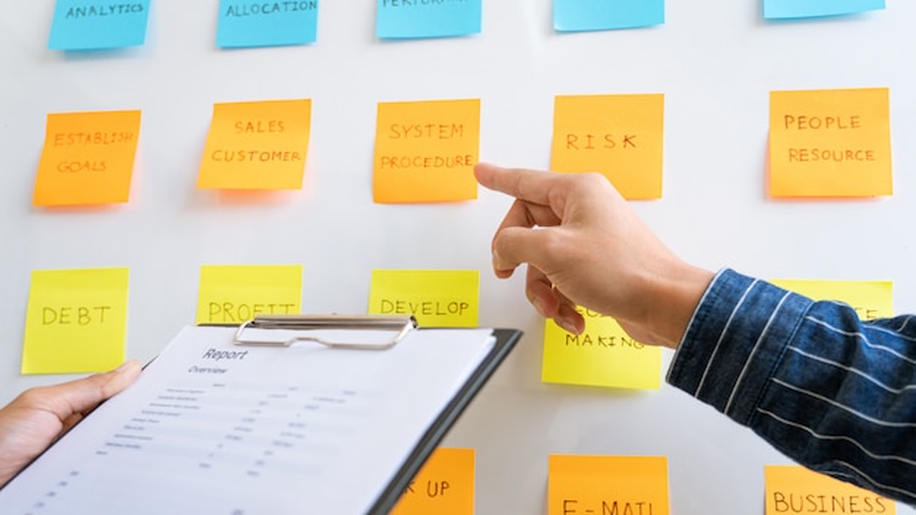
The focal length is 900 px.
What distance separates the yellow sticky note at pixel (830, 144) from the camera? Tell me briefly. I'd say 570 mm.
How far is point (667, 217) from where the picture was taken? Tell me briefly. 578 mm or so.
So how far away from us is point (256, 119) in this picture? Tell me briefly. Somewhere near 641 mm.
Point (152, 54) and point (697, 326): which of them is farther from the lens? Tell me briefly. Point (152, 54) is farther.
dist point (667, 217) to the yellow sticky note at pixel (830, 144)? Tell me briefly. Roughly 111 mm.
